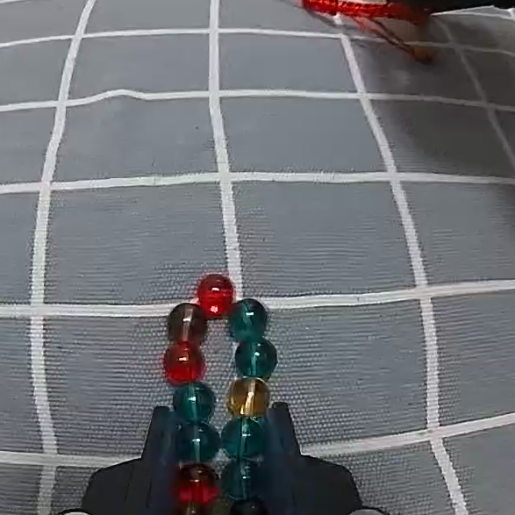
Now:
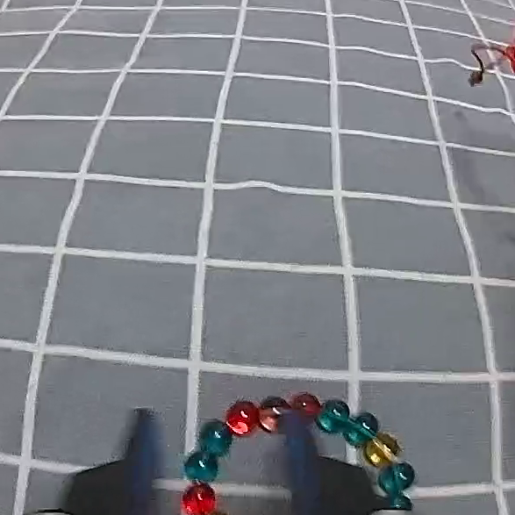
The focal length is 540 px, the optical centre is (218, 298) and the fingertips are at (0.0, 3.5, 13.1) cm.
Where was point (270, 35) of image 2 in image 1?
out of view
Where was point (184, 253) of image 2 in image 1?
[29, 179]
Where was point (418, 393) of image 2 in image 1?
[321, 321]
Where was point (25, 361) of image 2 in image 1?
out of view
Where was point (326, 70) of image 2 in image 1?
out of view
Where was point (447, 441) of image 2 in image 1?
[364, 380]
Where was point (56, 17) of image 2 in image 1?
out of view
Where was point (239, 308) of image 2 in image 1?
[92, 236]
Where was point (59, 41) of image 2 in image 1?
out of view
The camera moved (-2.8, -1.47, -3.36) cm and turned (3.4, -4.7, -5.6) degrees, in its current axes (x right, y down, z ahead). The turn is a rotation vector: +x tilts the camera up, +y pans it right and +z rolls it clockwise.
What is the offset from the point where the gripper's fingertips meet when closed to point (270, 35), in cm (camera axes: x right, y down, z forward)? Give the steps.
In image 1: out of view, so can't triangulate
Depth ≈ 26.4 cm
Right of the camera ≈ 2.8 cm
Down from the camera ≈ -14.1 cm
From the fingertips = (right, down, depth) − fingertips = (2.8, -14.1, 26.4) − (0.0, 3.5, 13.1) = (2.8, -17.6, 13.3) cm
Between the fingers? no
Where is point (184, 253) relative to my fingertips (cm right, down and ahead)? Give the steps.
In image 1: (29, 179)
Lens distortion: too large to triangulate
Depth ≈ 18.6 cm
Right of the camera = (x − centre x) × depth / focal length = (184 − 218) × 18.6 / 540 = -1.2 cm
Down from the camera = (y − centre y) × depth / focal length = (253 − 298) × 18.6 / 540 = -1.6 cm
From the fingertips = (right, down, depth) − fingertips = (-1.2, -1.6, 18.6) − (0.0, 3.5, 13.1) = (-1.2, -5.1, 5.5) cm
Between the fingers? no
